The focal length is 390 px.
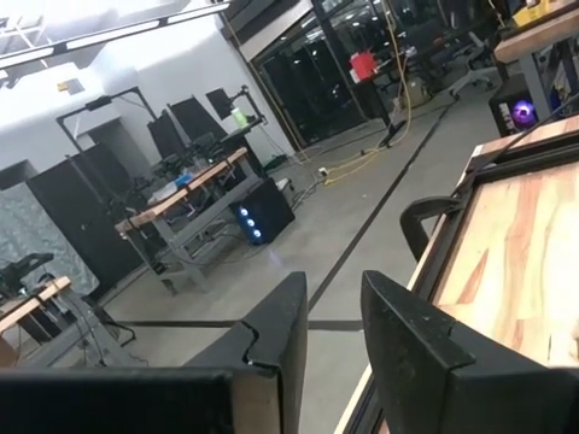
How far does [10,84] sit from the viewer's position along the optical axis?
13.888 feet

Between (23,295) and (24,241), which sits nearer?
(23,295)

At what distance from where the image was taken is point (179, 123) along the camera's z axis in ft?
13.761

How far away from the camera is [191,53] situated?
204.10 inches

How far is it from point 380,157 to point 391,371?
4.284 metres

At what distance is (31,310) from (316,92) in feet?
13.794

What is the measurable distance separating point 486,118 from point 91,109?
3.857m

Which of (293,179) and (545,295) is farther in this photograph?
(293,179)

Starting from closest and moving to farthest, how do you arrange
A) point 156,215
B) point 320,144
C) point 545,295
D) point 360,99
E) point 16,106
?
point 545,295 < point 156,215 < point 16,106 < point 360,99 < point 320,144

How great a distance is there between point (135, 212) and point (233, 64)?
2971 millimetres

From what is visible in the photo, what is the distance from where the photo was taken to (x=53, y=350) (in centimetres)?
251.9

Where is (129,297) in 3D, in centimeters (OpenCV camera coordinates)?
(-184.8, 93.0, 456.7)

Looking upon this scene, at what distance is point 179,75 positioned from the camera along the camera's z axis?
5.076 metres

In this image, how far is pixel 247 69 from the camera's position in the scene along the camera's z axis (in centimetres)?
558.2

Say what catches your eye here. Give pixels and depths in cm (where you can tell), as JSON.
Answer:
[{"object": "yellow cable", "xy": [397, 60]}, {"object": "lit computer case", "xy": [253, 223], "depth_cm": 366.1}]

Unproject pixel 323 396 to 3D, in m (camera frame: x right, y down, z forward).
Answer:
(0.145, 0.753, 1.626)

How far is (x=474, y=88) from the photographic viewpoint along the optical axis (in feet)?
14.870

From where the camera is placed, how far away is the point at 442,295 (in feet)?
1.492
